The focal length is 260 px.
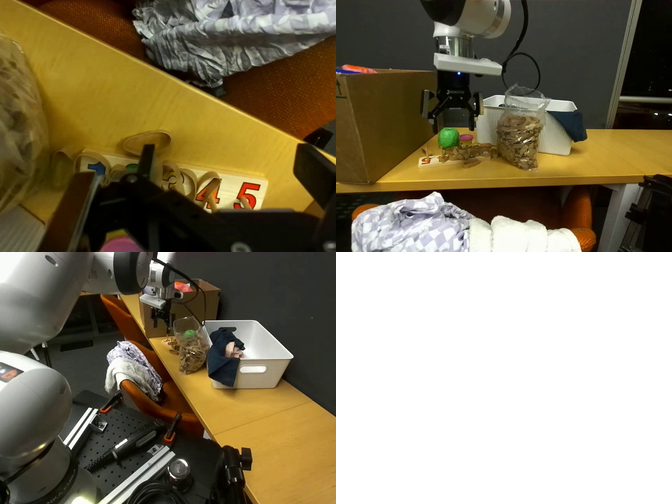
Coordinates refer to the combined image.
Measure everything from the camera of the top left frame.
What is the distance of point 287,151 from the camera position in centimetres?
29.7

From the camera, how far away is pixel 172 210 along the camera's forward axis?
0.289 ft

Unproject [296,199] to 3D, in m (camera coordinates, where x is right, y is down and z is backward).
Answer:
(0.163, 0.094, -0.317)

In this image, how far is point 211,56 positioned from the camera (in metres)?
0.379

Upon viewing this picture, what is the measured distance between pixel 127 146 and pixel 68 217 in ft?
0.666

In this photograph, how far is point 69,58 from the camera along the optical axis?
27.5 cm

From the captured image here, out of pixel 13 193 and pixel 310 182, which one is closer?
pixel 310 182

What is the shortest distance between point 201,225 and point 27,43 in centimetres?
27.3

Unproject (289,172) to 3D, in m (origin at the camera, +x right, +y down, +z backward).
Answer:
(0.147, 0.057, -0.305)

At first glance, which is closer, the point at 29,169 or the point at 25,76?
the point at 29,169

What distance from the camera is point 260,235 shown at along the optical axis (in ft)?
0.268

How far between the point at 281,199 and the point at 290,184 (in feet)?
0.076

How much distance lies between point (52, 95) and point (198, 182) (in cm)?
18.7

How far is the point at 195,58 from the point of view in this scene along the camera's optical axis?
15.53 inches

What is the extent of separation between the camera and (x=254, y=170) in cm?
30.3

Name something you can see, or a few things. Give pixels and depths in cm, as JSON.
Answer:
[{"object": "numbered peg board", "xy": [228, 190], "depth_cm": 30.1}]

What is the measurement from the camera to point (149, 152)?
0.148 meters

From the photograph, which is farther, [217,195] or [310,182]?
[217,195]
